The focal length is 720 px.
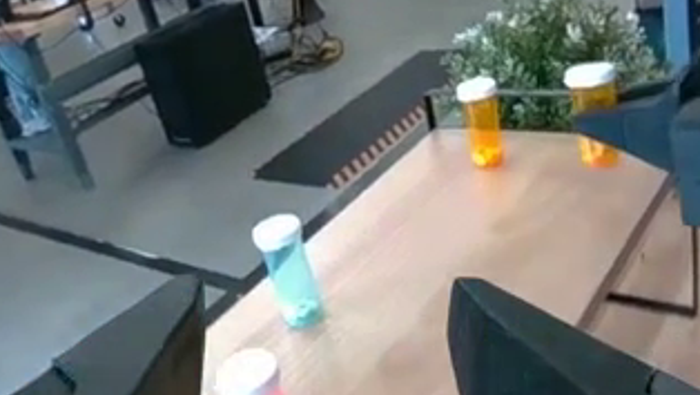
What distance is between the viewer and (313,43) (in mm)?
4357

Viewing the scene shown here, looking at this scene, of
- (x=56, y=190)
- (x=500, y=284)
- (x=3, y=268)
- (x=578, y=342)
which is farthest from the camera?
(x=56, y=190)

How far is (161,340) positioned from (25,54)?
3.547 m

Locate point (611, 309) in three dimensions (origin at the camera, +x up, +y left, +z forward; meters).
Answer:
(-0.089, -0.207, 0.602)

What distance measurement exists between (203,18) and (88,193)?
40.25 inches

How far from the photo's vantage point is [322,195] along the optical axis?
281.1 cm

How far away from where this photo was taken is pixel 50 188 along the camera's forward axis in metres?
3.543

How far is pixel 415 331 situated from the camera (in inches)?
15.42

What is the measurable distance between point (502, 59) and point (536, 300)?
0.983 ft

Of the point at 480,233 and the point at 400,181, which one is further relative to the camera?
the point at 400,181

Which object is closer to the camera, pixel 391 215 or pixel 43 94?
pixel 391 215

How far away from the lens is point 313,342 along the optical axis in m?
0.403

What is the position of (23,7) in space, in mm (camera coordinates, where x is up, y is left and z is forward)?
(893, 1538, 3241)

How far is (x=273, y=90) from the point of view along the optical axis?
4.113 metres

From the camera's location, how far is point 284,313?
0.422 metres

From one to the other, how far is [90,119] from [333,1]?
7.823 feet

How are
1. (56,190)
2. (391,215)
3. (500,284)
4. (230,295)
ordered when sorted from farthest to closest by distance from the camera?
(56,190) → (230,295) → (391,215) → (500,284)

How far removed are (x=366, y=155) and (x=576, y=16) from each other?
2419 millimetres

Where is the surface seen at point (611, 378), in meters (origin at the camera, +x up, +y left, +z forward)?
(-0.018, -0.026, 0.077)

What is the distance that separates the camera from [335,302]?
0.432 metres

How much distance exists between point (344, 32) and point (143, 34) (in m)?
1.572

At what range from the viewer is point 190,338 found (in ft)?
0.286

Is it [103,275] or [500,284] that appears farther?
[103,275]
